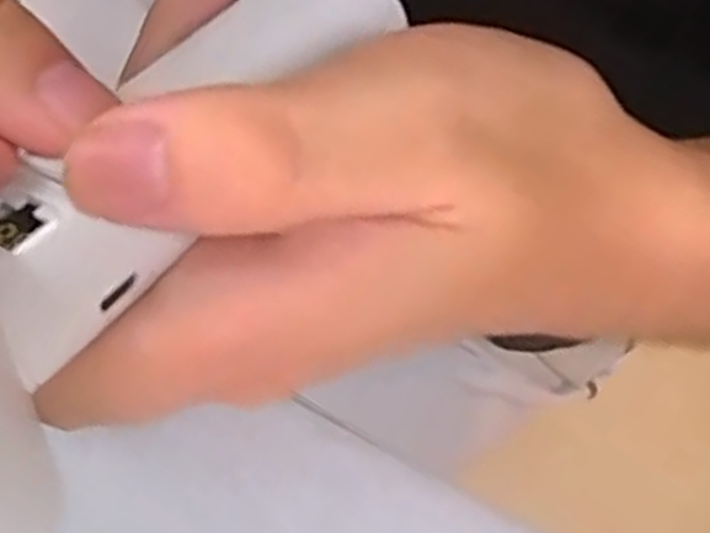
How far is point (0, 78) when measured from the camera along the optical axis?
140 mm

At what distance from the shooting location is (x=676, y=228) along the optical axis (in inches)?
7.35

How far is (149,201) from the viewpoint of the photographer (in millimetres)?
136

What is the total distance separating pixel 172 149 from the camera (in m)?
0.133

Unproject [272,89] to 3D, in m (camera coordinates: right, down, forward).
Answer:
(-0.012, -0.025, 0.133)

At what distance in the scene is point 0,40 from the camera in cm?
14.1

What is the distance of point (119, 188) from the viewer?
0.137 m

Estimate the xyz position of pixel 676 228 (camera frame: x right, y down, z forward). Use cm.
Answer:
(5.6, -0.7, 18.7)

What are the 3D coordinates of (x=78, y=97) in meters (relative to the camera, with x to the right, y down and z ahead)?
(-0.045, -0.027, 0.143)

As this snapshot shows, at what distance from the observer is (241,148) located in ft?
0.426

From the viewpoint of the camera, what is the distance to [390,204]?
144mm

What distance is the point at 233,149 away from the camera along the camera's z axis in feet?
0.427
